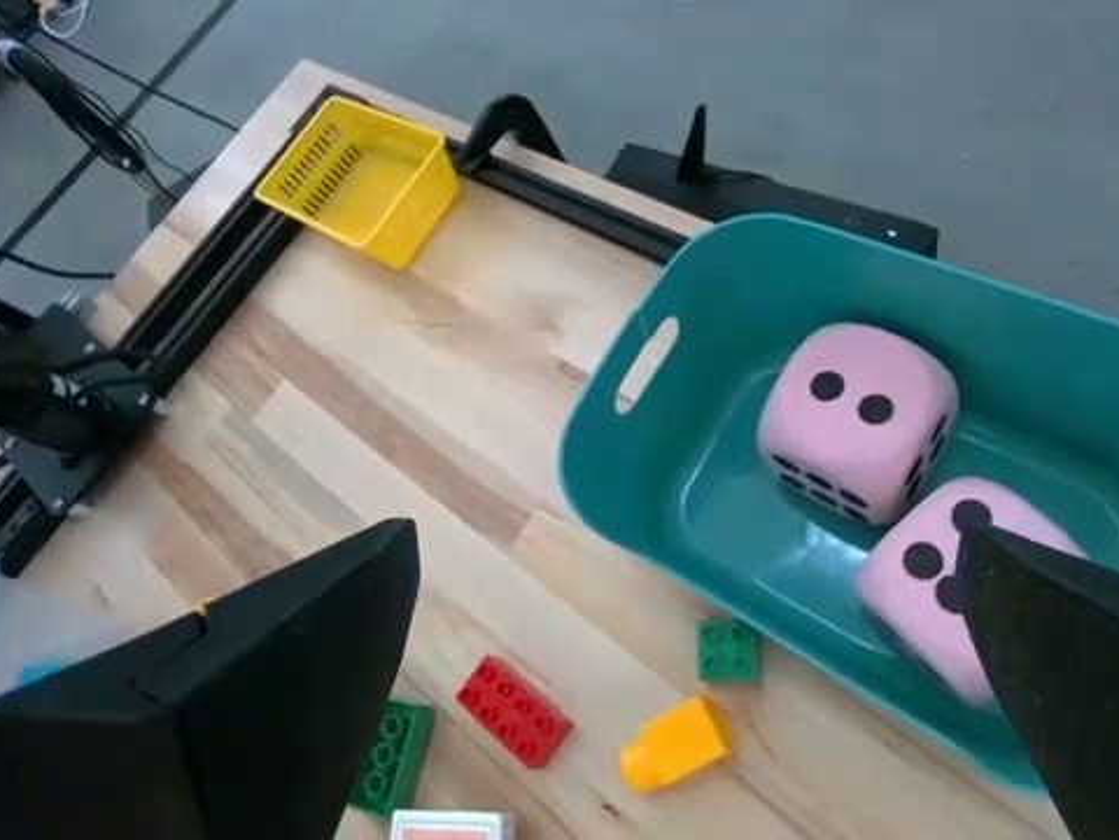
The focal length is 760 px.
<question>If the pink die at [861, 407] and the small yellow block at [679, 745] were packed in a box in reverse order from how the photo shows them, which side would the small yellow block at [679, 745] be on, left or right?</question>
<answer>right</answer>
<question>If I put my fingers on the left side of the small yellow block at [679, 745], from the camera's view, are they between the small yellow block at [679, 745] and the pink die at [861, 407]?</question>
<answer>no</answer>
